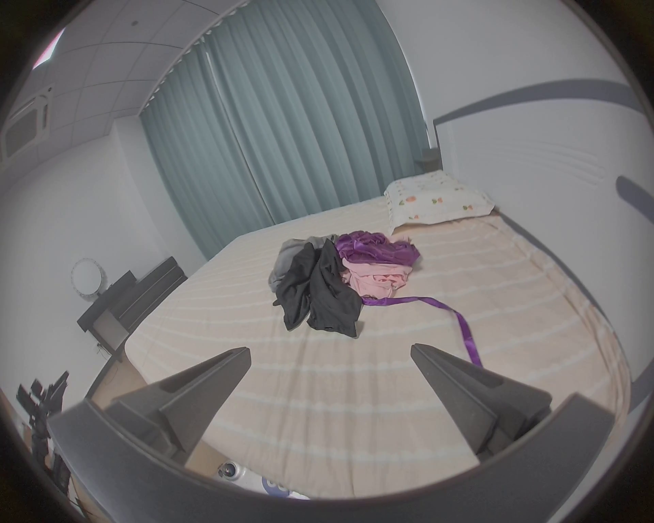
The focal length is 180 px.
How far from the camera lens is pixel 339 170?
4.867ft

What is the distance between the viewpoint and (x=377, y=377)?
274 mm

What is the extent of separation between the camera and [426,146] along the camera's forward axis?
1223 mm

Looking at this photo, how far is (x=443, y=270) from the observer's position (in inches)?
16.80

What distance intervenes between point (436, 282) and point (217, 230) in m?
2.60

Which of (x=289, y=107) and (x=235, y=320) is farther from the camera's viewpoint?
(x=289, y=107)

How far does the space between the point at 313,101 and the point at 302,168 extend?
614 millimetres

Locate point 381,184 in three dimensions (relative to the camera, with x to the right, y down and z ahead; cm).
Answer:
(50.3, -70.7, 149.3)

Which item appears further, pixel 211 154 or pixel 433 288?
pixel 211 154

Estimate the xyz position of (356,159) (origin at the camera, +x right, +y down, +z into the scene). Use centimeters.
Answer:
(25.8, -89.6, 139.8)

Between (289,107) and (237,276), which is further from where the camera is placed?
(289,107)

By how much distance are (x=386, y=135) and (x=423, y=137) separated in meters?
0.33

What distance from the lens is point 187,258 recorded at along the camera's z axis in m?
2.33

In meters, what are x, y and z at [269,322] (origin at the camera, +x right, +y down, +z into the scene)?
(-0.171, 0.180, 0.499)

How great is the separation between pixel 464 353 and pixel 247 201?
215.2cm

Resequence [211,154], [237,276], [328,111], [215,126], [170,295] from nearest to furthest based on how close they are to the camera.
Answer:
[237,276] < [170,295] < [328,111] < [215,126] < [211,154]

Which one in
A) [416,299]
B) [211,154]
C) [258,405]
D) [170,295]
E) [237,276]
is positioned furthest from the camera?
[211,154]

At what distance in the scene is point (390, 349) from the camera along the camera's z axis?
0.31 meters

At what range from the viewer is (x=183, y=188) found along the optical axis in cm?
193.1

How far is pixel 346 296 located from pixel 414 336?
0.619 ft

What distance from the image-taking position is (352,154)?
1378mm

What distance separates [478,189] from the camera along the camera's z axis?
0.59 m

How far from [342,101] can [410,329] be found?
5.463 ft
